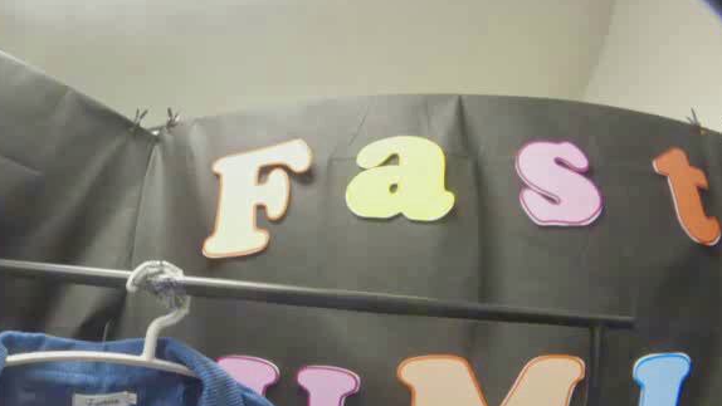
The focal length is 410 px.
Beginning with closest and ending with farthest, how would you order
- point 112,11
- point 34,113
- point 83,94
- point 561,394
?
point 561,394
point 34,113
point 83,94
point 112,11

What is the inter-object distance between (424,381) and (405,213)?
15.29 inches

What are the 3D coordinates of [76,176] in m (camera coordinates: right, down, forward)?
(-0.699, -0.116, 0.833)

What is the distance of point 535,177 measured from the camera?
2.816ft

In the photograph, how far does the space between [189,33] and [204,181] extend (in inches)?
24.48

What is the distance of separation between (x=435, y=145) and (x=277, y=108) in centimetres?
50.0

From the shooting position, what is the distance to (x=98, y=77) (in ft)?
3.81

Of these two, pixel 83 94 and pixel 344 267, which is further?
pixel 83 94

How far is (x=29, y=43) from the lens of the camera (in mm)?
997

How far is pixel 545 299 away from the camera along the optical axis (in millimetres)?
689

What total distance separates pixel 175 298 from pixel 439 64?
3.561 feet

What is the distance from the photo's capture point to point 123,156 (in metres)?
1.05

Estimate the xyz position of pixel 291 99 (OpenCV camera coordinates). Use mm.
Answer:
(-198, -379, 1245)

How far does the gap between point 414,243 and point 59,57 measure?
4.127ft

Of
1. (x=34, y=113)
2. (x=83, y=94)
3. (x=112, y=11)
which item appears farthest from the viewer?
(x=112, y=11)

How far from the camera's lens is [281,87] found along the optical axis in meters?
1.24

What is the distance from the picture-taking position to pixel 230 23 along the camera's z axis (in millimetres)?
1159

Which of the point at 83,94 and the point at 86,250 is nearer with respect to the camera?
the point at 86,250

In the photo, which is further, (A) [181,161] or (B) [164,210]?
(A) [181,161]

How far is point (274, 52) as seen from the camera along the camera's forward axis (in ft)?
3.96

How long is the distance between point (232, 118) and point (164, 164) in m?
0.27

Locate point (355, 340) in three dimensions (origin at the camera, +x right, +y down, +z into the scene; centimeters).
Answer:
(-0.2, 27.7, 69.1)

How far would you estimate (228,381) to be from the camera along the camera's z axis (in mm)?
297
